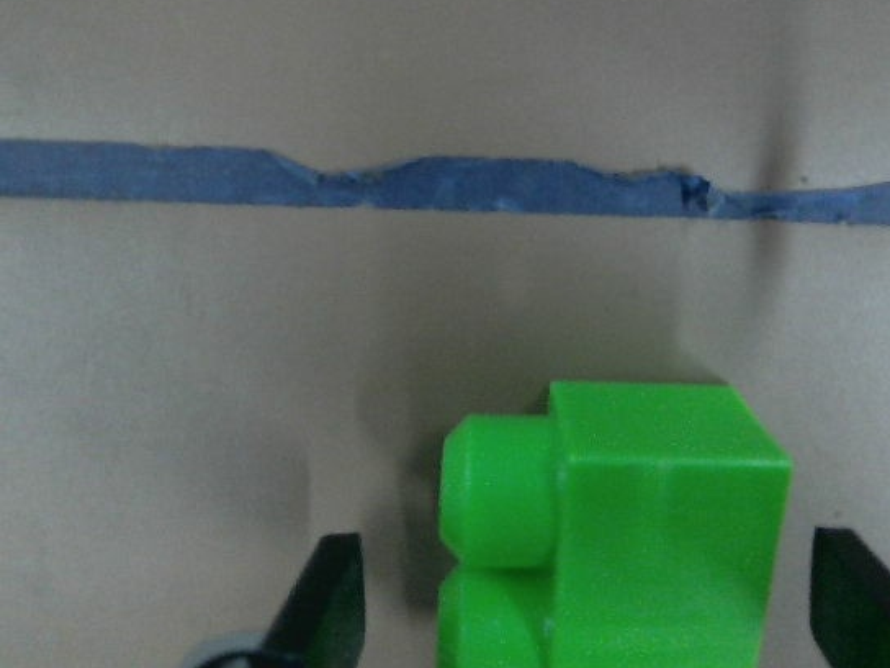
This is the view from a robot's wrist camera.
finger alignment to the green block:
right by 0 cm, then up by 2 cm
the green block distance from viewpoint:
12 cm
